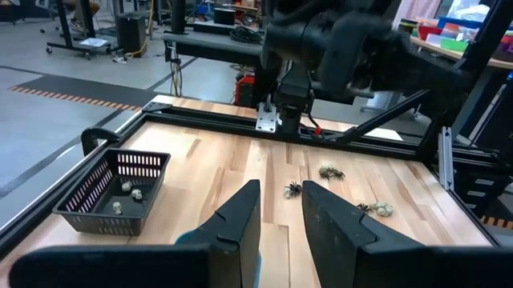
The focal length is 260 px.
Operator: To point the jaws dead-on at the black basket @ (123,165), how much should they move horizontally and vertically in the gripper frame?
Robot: left 25.1 centimetres, then down 13.2 centimetres
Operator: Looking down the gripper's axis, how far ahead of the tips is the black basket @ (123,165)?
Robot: about 32.2 centimetres
